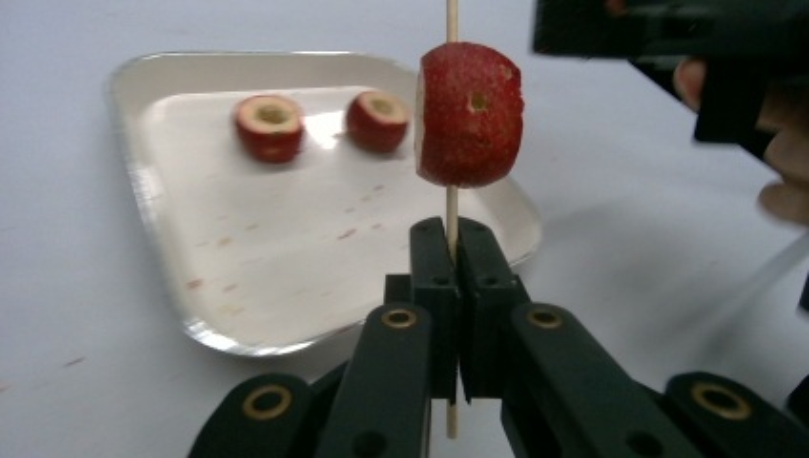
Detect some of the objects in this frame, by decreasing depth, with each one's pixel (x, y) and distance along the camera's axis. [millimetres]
- red apple piece: [376, 121], 191 mm
- red apple piece: [269, 128], 167 mm
- white tray: [258, 260], 148 mm
- red apple piece: [470, 105], 95 mm

